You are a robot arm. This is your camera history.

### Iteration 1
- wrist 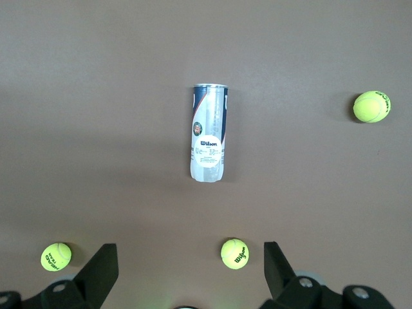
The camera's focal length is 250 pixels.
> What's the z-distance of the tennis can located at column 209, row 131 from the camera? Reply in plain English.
About 52.1cm from the camera.

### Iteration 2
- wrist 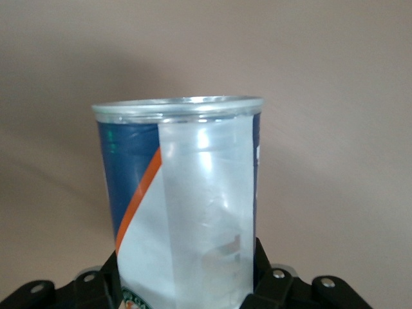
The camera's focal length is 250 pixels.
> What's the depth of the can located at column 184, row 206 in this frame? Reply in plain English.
About 9.3cm.
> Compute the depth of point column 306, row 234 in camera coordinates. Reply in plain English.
The depth is 34.7cm.
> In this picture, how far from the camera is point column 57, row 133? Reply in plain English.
Point column 57, row 133 sits about 29.8cm away.

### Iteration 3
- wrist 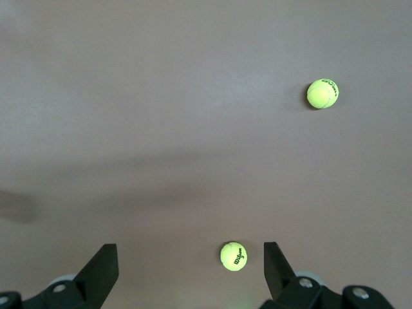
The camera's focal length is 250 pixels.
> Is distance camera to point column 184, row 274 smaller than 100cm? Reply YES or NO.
YES
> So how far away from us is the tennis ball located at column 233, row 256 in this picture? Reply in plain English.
61.0cm.
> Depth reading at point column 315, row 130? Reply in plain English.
Point column 315, row 130 sits about 61.6cm away.

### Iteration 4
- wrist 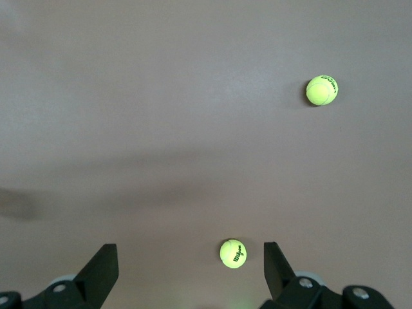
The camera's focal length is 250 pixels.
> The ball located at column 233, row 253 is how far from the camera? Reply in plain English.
Around 61.1cm.
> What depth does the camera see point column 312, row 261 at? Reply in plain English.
Depth: 67.4cm.
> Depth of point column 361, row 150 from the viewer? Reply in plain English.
Close to 62.1cm.
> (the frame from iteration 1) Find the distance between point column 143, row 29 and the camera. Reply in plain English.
That's 56.2cm.
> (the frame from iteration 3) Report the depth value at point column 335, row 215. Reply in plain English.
Estimated at 65.0cm.
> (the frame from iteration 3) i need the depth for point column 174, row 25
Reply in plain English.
Close to 58.1cm.
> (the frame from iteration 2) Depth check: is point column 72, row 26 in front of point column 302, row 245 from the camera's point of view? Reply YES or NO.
YES
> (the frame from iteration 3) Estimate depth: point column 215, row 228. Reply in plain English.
Its depth is about 66.0cm.
